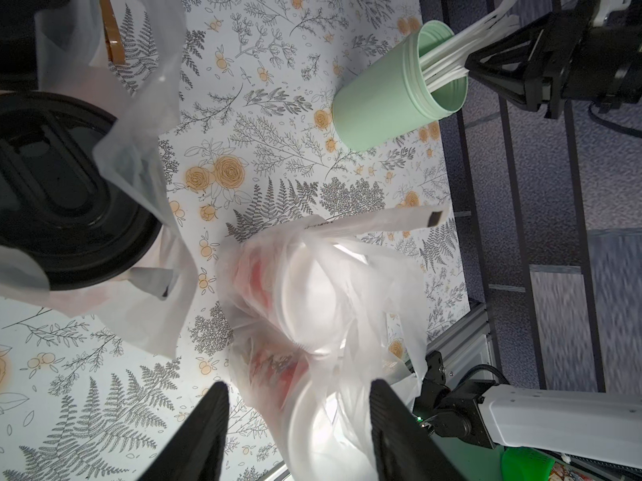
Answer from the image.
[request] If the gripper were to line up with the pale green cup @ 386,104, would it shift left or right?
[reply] Right!
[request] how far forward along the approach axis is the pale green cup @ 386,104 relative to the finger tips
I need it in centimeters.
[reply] It's 31.6cm.
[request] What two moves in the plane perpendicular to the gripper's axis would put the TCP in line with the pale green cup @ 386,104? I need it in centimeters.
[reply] You'd move 11.6cm right and 7.6cm up.
